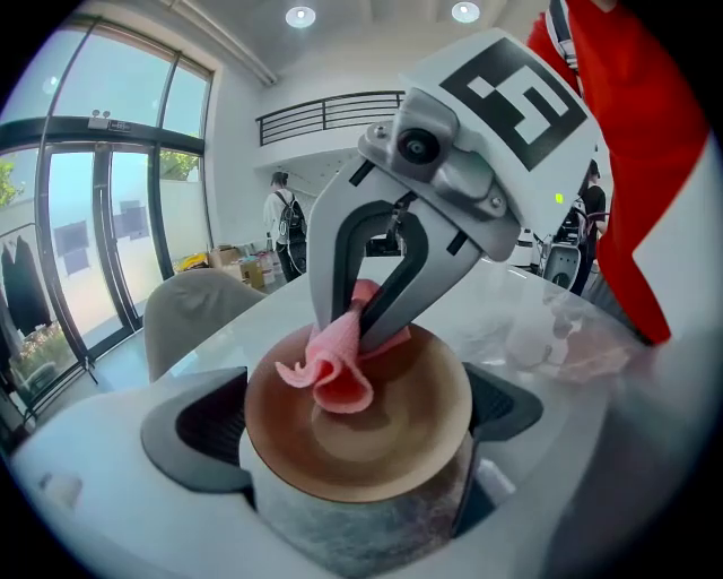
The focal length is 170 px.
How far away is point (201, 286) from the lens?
1.209ft

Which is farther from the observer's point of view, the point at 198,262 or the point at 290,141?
the point at 290,141

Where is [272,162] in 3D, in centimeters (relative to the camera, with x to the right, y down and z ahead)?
(-188.3, -279.1, 309.7)

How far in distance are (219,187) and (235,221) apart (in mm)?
733

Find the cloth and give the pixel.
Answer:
(336,372)

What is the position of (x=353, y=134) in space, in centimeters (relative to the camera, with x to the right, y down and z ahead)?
(-7.2, -307.7, 275.5)

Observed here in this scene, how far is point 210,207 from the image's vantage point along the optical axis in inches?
92.17

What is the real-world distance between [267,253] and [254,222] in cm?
116.8

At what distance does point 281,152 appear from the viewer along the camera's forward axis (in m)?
3.000

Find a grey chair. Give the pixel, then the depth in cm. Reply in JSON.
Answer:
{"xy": [198, 307], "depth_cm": 34.6}

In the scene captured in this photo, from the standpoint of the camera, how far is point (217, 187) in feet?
7.532

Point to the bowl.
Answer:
(384, 435)

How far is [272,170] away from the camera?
3.727 m

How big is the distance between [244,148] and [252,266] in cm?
273.7

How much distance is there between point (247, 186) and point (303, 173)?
243.3 centimetres

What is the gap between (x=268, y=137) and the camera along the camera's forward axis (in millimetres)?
2967

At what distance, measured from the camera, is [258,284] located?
2692mm

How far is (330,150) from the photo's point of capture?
294.1 centimetres
